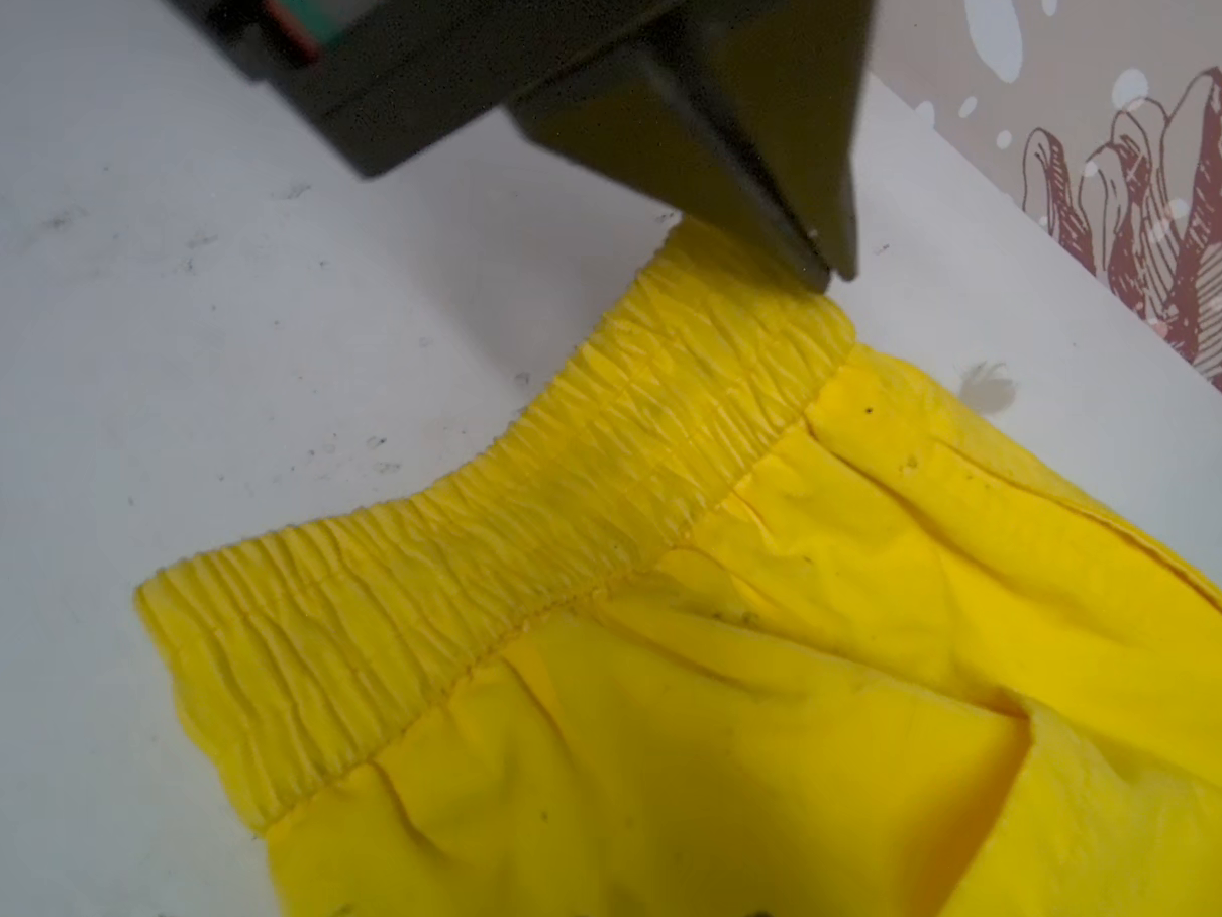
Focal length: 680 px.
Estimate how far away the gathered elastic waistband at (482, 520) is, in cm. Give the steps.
True span ≈ 16.2 cm
Opposite edges: (183, 720), (819, 296)
Span in pixels = √((819 − 183)² + (720 − 296)²) = 764 px
Distance from the camera = focal length × true span ÷ span in pixels = 680 × 16.2 ÷ 764 = 14.4 cm
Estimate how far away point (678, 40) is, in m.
0.084
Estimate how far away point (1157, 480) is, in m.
0.318
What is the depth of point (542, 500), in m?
0.169
